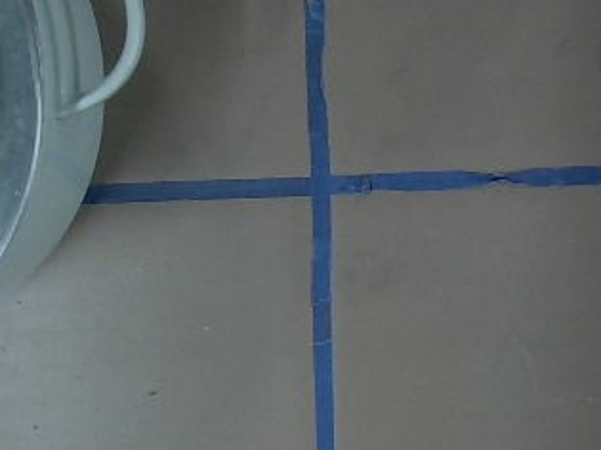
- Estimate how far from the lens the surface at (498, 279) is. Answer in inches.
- 18.6 in.
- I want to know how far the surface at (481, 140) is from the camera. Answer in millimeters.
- 461 mm.
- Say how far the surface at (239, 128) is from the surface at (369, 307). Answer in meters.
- 0.116 m.
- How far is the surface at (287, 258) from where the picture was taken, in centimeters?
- 46.5 cm.
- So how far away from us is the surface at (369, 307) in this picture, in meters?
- 0.471 m.
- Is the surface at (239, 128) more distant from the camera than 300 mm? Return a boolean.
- True
